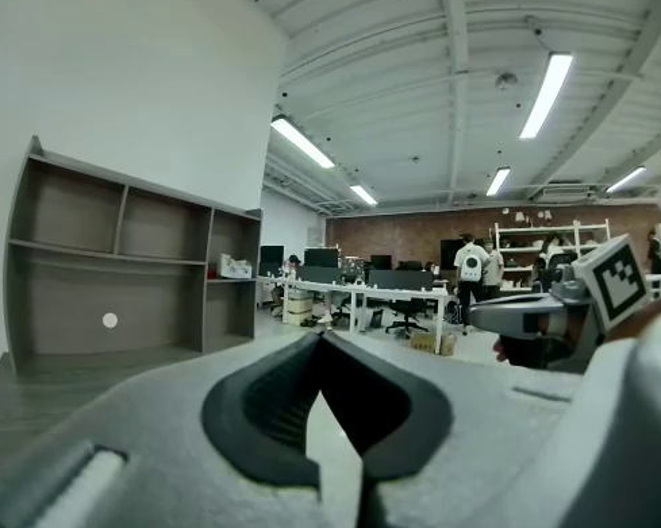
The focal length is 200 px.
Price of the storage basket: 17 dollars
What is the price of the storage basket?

The storage basket costs 17 dollars.

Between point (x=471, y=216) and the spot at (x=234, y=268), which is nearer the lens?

The spot at (x=234, y=268)

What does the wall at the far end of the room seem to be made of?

The far wall seems to be made of brick.

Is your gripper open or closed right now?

Slightly open

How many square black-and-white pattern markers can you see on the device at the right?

One

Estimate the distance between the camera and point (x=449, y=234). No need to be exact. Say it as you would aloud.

Four hundred forty-seven centimetres

